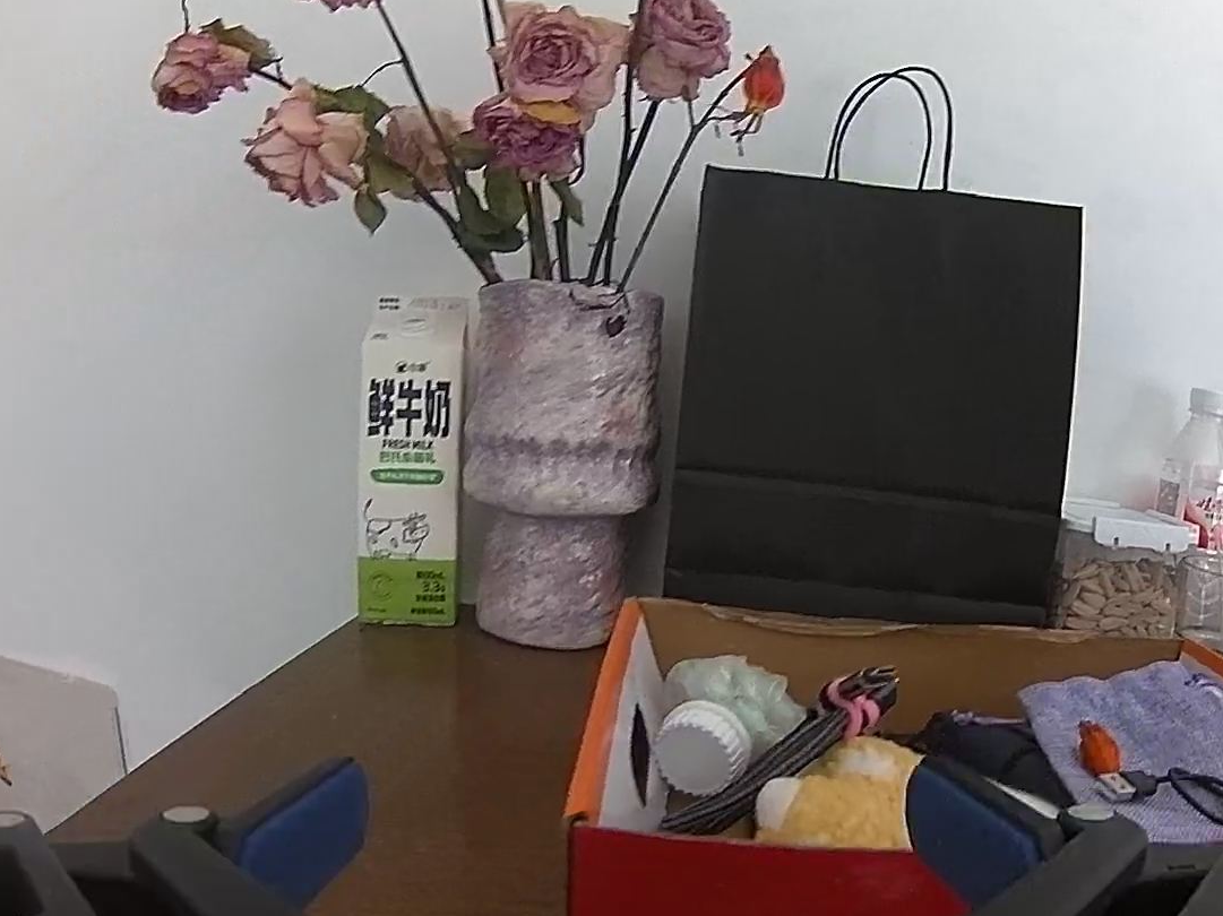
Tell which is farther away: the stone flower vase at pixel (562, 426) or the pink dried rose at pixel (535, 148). The stone flower vase
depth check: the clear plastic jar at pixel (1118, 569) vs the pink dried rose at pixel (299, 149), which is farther The clear plastic jar
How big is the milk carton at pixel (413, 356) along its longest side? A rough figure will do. About 23 cm
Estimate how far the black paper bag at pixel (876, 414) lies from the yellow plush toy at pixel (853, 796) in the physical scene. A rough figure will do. About 31 cm
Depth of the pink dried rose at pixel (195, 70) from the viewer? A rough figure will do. About 42 cm
